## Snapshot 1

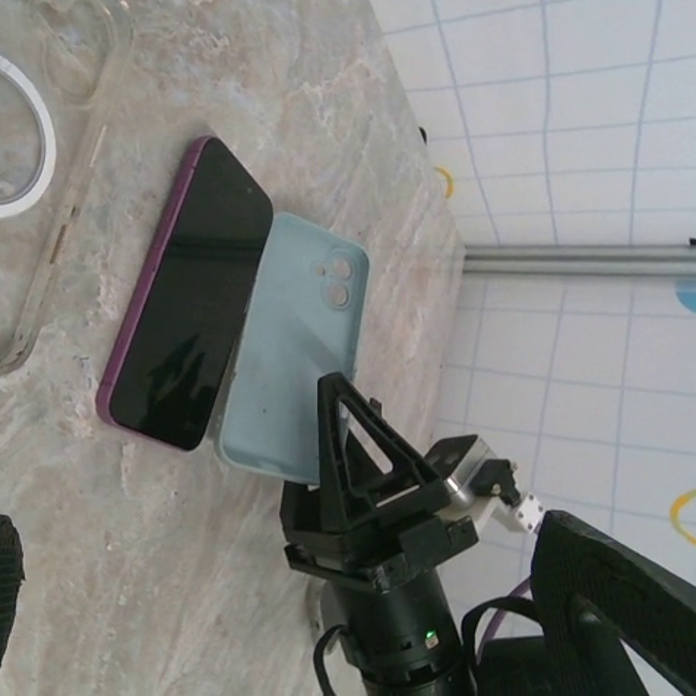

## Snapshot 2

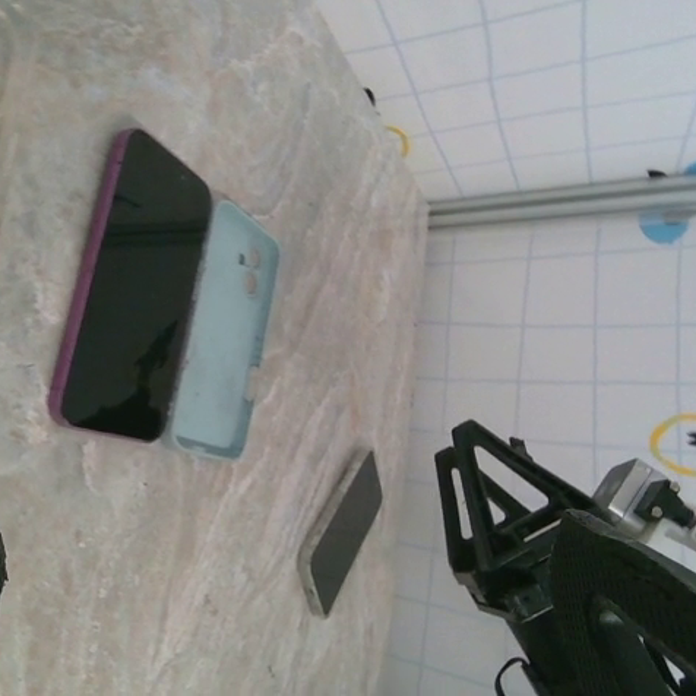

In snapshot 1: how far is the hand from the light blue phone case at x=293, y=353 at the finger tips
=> Approx. 23.6 centimeters
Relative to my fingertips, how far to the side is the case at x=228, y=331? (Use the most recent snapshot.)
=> 2.7 centimeters left
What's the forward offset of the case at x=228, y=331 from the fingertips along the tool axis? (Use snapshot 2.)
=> Approx. 25.3 centimeters
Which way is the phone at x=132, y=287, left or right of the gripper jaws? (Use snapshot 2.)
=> Left
